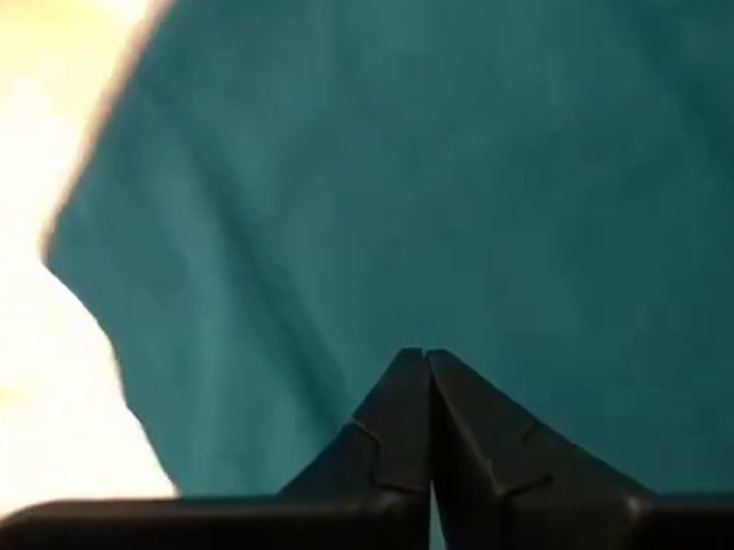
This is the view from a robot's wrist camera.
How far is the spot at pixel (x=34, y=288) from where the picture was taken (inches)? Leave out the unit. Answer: 11.8
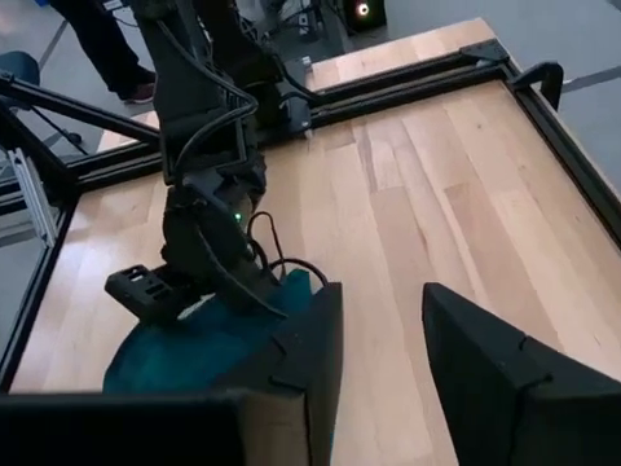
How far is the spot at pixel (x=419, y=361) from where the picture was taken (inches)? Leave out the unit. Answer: 15.8
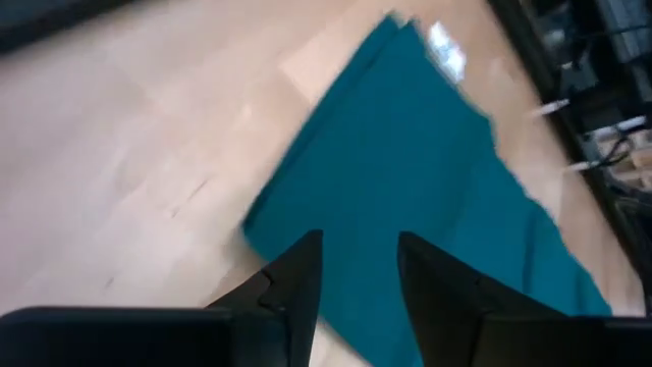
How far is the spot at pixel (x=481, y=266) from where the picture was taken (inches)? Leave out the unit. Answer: 9.8
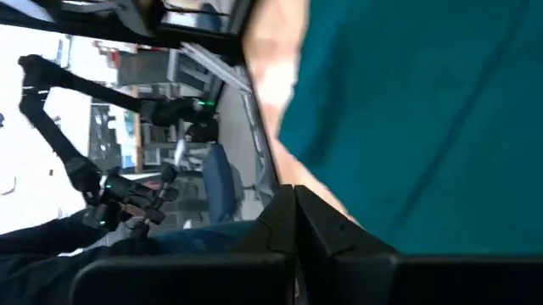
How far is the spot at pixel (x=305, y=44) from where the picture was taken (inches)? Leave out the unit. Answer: 13.3
